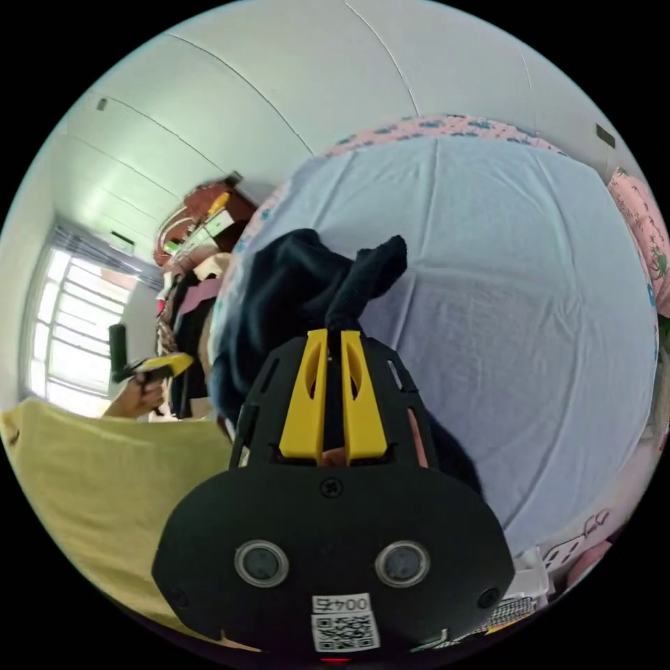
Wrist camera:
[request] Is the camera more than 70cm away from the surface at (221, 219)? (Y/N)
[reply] Y.
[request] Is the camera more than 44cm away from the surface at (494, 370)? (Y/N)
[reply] N.
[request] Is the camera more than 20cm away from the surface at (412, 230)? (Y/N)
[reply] Y.
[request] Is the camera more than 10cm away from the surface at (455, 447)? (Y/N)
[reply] Y.
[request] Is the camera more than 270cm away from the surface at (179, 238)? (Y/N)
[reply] N.
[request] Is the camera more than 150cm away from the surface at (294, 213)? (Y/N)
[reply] N.
